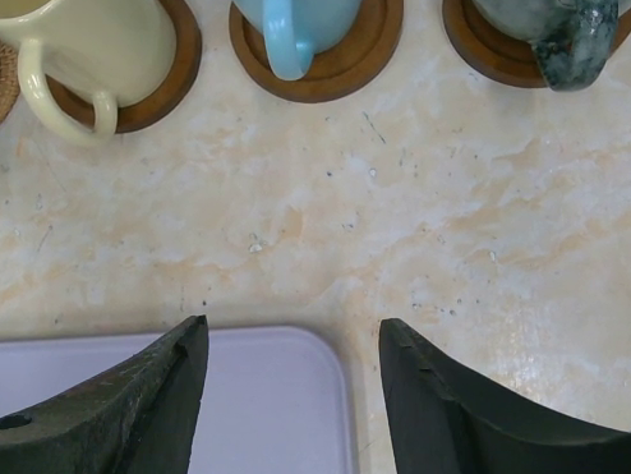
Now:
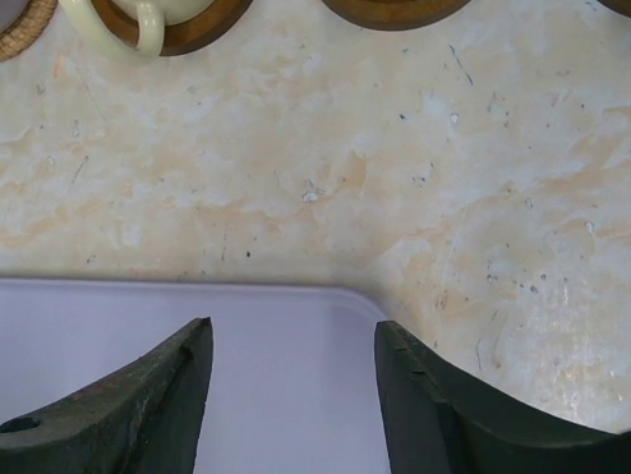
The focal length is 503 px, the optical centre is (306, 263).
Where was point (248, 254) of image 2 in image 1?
[204, 303]
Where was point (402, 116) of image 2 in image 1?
[329, 174]
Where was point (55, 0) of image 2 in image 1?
[18, 89]
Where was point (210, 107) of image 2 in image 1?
[161, 176]
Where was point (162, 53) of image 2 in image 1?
[117, 131]
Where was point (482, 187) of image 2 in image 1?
[401, 228]
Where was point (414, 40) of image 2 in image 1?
[334, 109]
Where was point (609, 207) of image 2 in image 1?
[506, 238]
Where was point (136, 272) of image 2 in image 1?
[101, 328]
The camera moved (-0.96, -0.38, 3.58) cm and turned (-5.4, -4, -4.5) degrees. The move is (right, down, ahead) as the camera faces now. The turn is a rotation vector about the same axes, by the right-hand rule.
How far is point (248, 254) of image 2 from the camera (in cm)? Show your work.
In image 1: (204, 303)
Lens distortion: small
With the camera's turn undone = (204, 303) rotated by (5.4, 4, 4.5) degrees = (239, 249)
Shift in x = 239 − 248 = -9 px, too small to triangulate
Depth by eye ≈ 27.6 cm
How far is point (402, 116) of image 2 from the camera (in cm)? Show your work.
In image 1: (329, 174)
Lens distortion: small
With the camera's turn undone = (329, 174) rotated by (5.4, 4, 4.5) degrees = (374, 127)
Shift in x = 374 − 402 = -28 px
Pixels from centre = 374 − 306 = 68 px
Depth = (focal length × move right − pixels from centre × move ahead) / shift = (503 × (-0.96) − 68 × 3.58) / (-28) = (-482.88 − 243.44) / (-28) = -726.32 / (-28) = 25.9 cm
